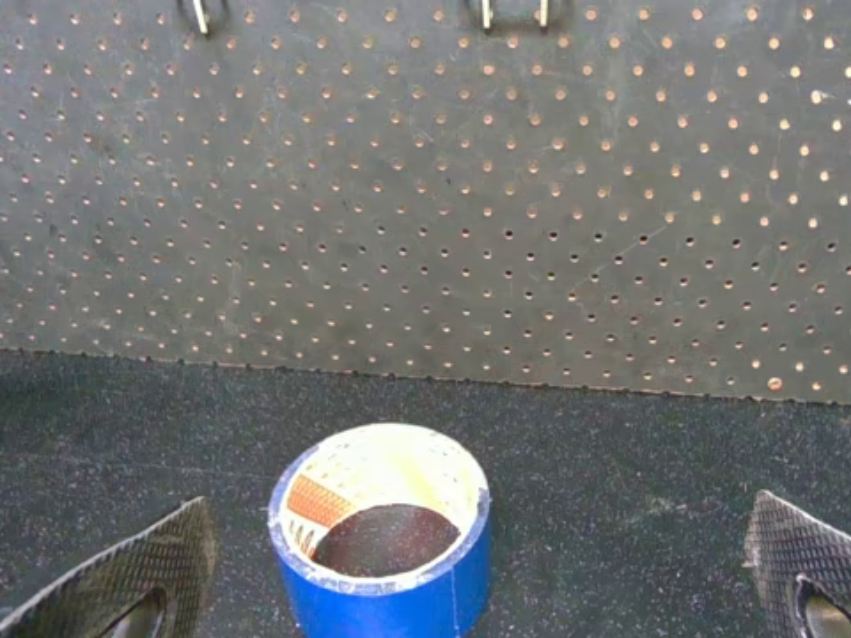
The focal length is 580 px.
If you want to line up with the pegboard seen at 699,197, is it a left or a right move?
Right
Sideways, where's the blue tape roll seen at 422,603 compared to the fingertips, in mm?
Left 23 mm
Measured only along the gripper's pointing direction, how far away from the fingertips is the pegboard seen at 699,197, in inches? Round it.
9 in
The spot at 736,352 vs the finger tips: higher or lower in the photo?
Higher
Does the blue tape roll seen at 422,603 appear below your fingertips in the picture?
Yes
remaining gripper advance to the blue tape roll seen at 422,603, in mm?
67 mm
